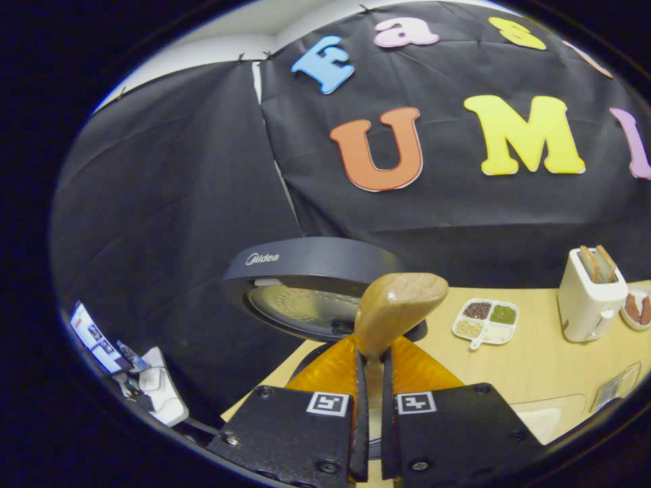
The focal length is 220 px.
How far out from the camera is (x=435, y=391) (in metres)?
0.058

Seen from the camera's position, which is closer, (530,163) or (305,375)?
(305,375)

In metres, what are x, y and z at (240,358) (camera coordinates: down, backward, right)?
(0.688, -0.990, -0.503)

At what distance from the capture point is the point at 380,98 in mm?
540

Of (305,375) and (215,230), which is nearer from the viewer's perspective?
(305,375)

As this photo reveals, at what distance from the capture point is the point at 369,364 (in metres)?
0.105

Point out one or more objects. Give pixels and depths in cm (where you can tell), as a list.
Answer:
- small plate [641,308]
- wooden spoon [395,305]: 7.9 cm
- white toaster [588,295]

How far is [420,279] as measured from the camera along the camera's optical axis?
82mm

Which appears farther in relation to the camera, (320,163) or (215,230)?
(215,230)

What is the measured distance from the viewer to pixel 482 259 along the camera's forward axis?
579mm

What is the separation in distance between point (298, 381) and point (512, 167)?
2.395 ft

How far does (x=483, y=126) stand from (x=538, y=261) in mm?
530

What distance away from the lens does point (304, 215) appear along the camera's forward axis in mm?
843

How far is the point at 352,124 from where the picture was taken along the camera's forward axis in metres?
0.624

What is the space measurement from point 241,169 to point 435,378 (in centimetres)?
90.6

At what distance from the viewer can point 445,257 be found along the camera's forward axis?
2.127 ft

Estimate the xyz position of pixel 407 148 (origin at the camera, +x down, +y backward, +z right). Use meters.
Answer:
(-0.340, -0.584, 0.237)

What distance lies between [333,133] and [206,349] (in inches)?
47.55
